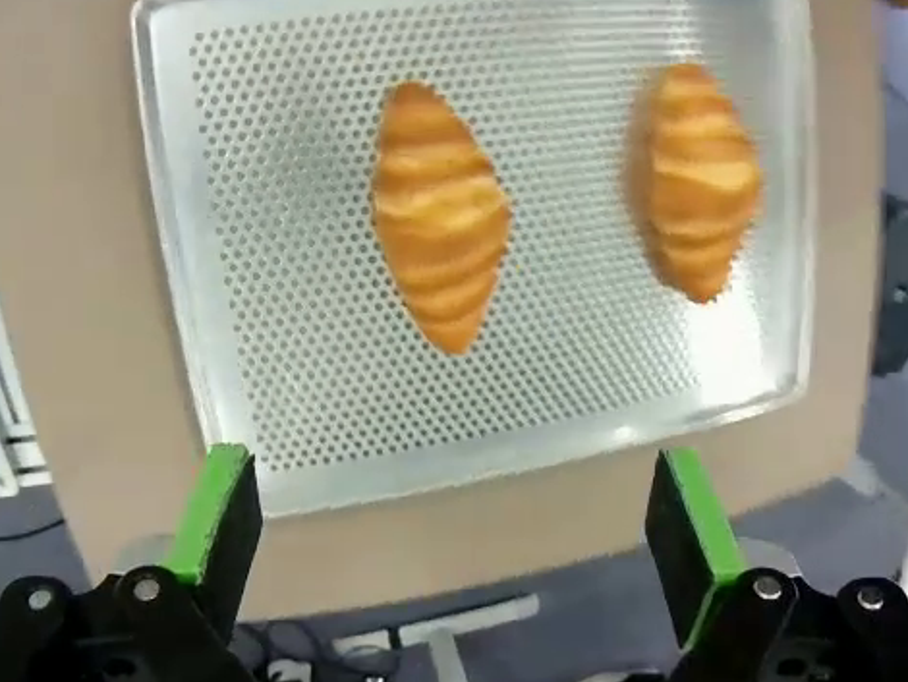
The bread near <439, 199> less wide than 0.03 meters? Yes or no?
No.

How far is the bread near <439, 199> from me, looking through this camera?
0.342 meters, roughly.

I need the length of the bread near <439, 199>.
0.128 meters end to end.

